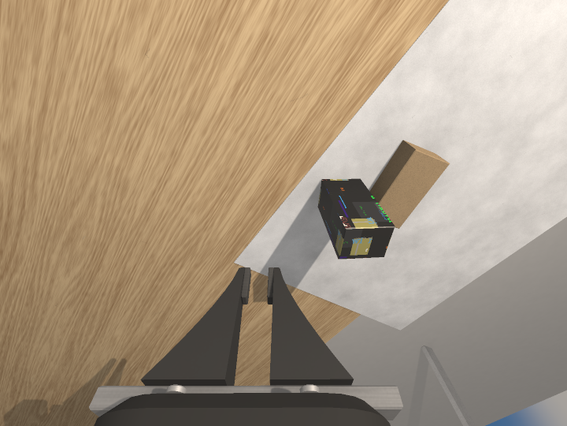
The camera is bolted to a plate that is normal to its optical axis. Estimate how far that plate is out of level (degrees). 36 degrees
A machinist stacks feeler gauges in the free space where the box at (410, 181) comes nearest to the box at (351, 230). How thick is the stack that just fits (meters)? 0.008 meters
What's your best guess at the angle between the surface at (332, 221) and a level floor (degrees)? 90 degrees
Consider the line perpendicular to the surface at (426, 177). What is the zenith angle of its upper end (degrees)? 0 degrees
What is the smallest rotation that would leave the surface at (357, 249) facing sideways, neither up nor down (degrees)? 90 degrees
